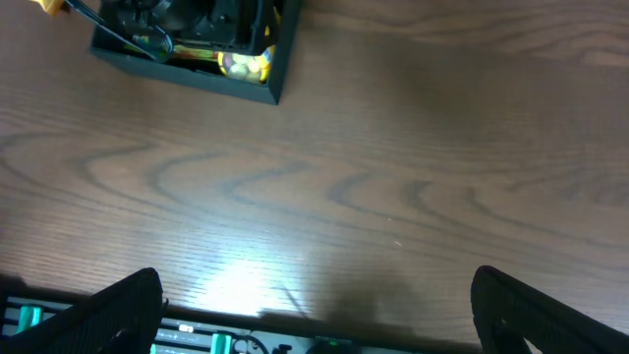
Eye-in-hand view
(1) The box @ (108, 48) sideways from the fingers: how far?
Solution: Should be 23.5 cm left.
(2) Give the along-axis distance from the fingertip plane to the box @ (108, 48).
Solution: 31.5 cm ahead.
